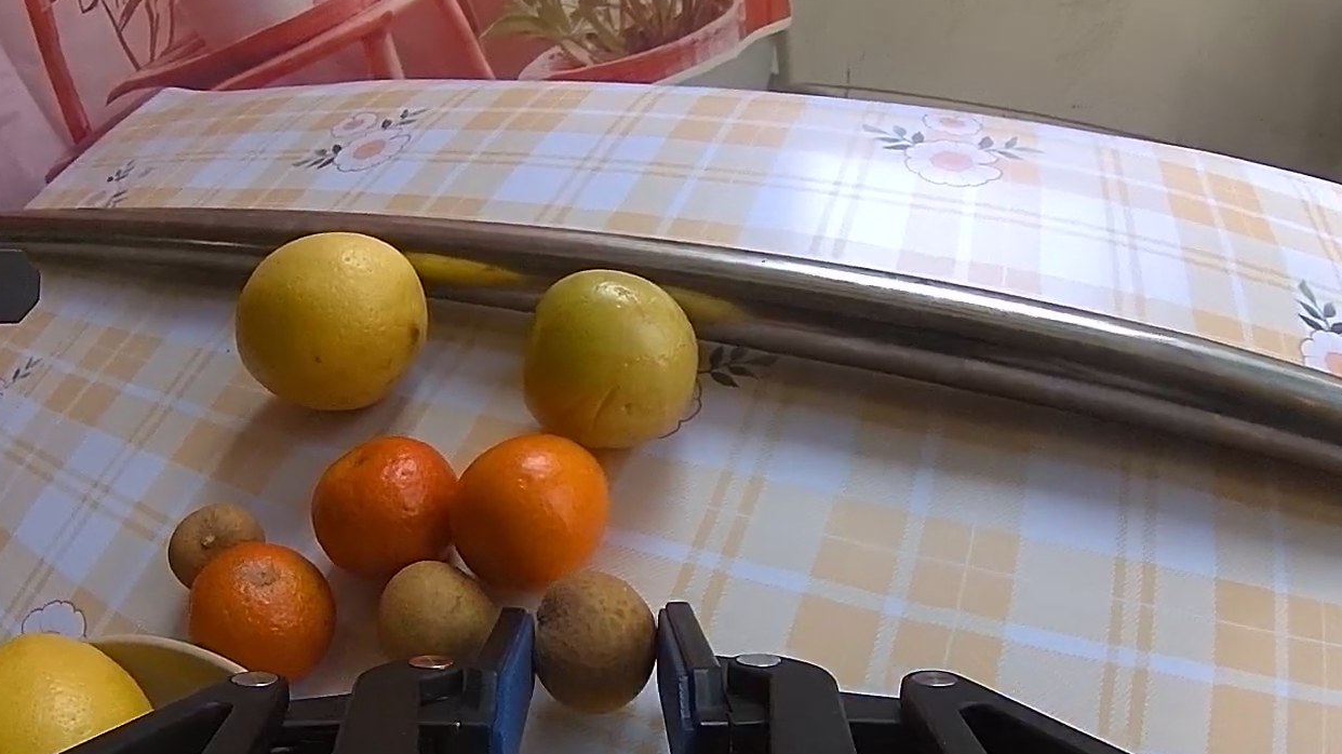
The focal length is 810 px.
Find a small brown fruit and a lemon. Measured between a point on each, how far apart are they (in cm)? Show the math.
Small brown fruit: at (592, 619), depth ≈ 13.0 cm
Lemon: at (335, 312), depth ≈ 21.5 cm
Gap in the image plane ≈ 9.6 cm
Depth gap = 21.5 − 13.0 = 8.5 cm
Distance = √(gap in the image plane² + depth gap²) = √(9.6² + 8.5²) = 12.8 cm
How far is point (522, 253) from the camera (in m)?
0.242
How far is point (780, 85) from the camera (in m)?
1.172
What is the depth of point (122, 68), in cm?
58.7
